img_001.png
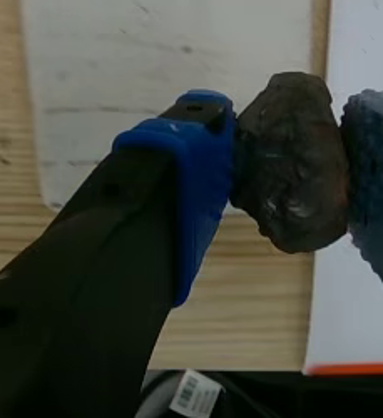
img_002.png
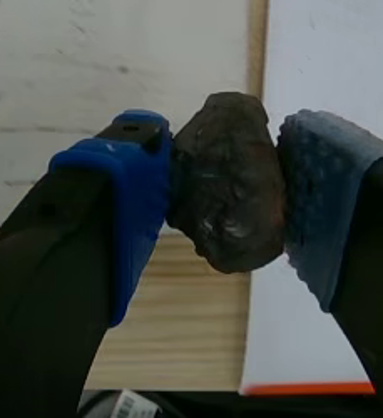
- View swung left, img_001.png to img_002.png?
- no
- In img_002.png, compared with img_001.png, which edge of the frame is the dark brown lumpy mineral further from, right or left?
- right
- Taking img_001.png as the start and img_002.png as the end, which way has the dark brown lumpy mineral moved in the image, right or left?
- left
